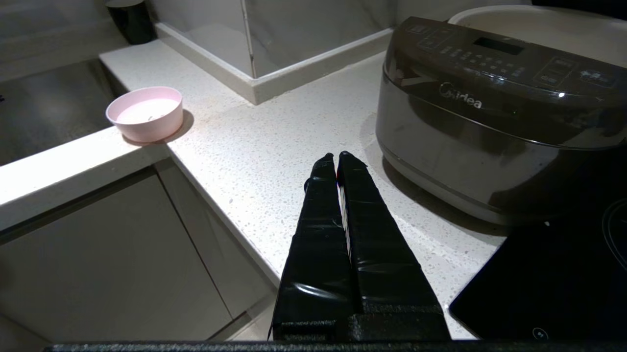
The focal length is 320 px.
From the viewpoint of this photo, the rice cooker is 25.8 centimetres away.
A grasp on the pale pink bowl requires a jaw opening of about 12.0 centimetres.
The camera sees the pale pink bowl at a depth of 55.4 centimetres.
